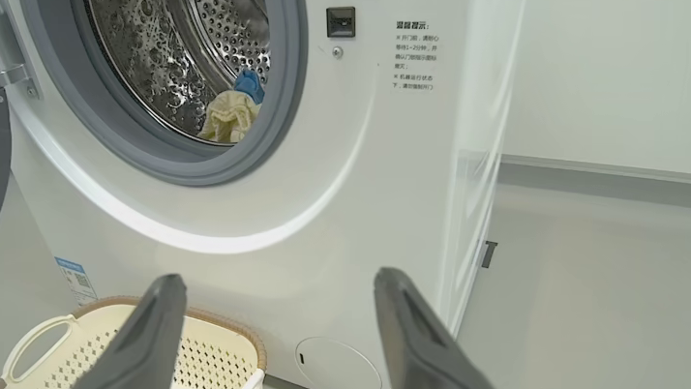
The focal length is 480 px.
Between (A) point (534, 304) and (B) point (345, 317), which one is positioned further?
(A) point (534, 304)

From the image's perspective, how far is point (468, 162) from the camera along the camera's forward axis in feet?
1.30

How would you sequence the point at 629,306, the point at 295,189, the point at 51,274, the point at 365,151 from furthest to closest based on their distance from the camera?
the point at 51,274, the point at 629,306, the point at 295,189, the point at 365,151

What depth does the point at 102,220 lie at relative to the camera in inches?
22.29

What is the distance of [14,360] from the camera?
47.4 centimetres

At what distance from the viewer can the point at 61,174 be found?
0.55 metres

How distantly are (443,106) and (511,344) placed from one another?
463mm

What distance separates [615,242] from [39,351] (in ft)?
3.00

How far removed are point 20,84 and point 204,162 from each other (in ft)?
0.82

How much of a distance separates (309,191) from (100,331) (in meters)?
0.36

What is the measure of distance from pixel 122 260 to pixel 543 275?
0.65 meters

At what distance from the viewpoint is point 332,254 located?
449 millimetres

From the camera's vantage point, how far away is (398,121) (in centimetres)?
36.0

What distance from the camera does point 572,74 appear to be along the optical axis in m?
0.91

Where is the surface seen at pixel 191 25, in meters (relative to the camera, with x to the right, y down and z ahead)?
(-0.224, -0.243, 0.676)

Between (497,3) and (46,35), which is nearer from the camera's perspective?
(497,3)

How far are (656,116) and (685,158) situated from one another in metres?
0.10

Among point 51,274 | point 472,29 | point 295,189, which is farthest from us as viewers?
point 51,274

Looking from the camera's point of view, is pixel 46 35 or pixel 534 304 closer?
pixel 46 35

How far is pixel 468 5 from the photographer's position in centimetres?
30.9

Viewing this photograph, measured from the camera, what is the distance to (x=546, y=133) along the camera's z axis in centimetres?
96.7

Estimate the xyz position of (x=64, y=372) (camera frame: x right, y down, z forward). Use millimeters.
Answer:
(-347, 220, 534)

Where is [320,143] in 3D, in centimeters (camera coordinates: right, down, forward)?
(-2.3, -4.3, 41.5)
